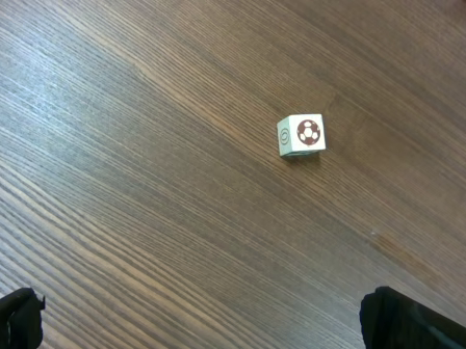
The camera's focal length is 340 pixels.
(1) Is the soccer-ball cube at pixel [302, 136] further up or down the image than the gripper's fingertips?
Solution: up
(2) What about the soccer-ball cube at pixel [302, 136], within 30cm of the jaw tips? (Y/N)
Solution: Y
